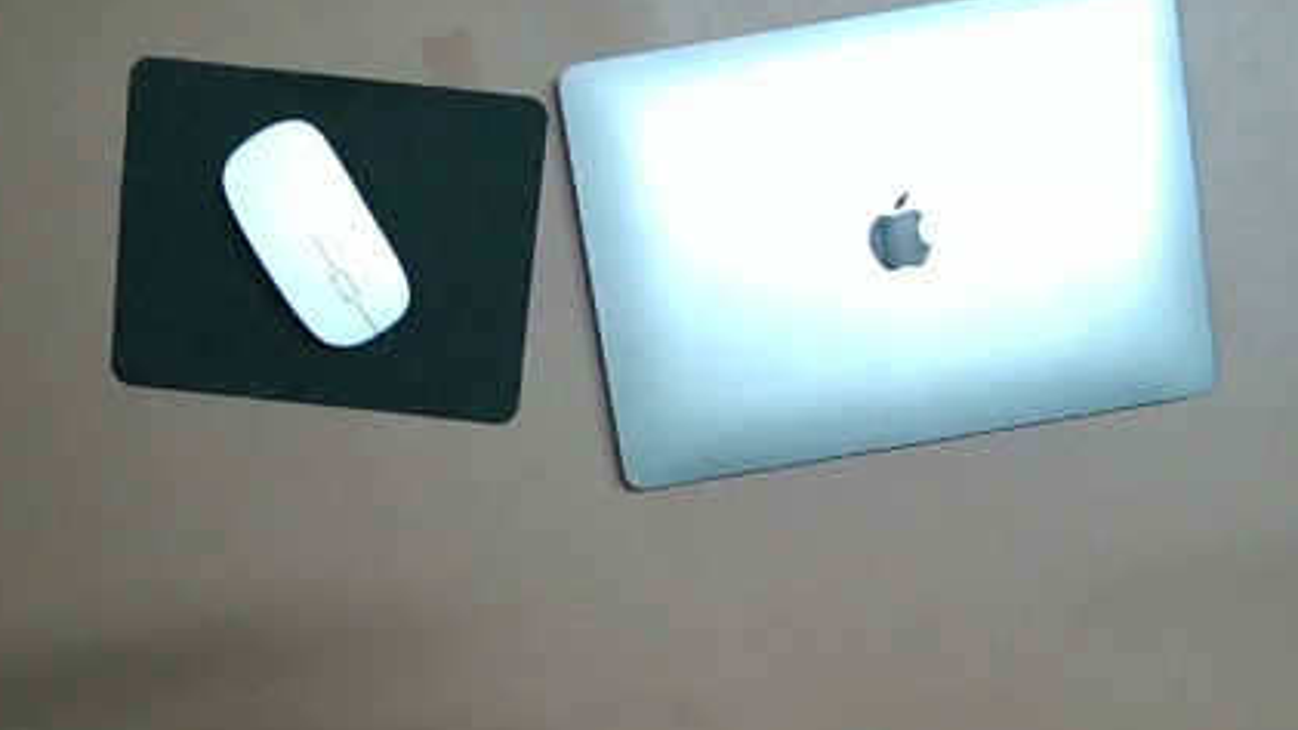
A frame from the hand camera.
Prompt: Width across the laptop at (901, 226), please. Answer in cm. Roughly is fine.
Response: Something like 21 cm.

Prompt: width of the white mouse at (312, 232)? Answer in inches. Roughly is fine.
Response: Looks like 2 in.

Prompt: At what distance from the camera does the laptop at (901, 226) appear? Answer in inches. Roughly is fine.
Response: Approximately 23 in.

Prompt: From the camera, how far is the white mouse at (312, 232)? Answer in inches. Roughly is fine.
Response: Depth: 23 in.

